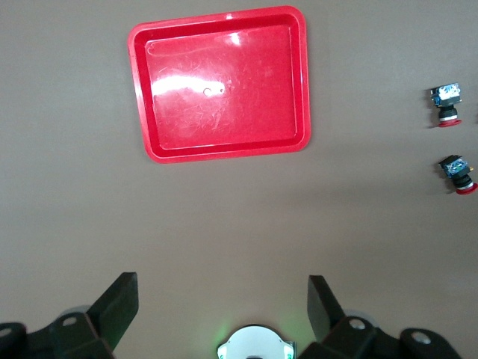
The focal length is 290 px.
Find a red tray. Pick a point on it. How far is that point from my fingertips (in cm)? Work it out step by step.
Where the fingertips would meet: at (223, 292), depth ≈ 16.4 cm
Red tray: at (150, 143), depth ≈ 58.6 cm
Forward = object depth - fingertip depth = 58.6 - 16.4 = 42.2 cm
Right of the fingertips ≈ -17.4 cm
Down from the fingertips ≈ -14.2 cm
Straight-line distance = √(forward² + right² + down²) = √(42.2² + (-17.4)² + (-14.2)²) = 47.8 cm
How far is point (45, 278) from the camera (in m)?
0.694
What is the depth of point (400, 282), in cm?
66.7
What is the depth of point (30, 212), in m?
0.654
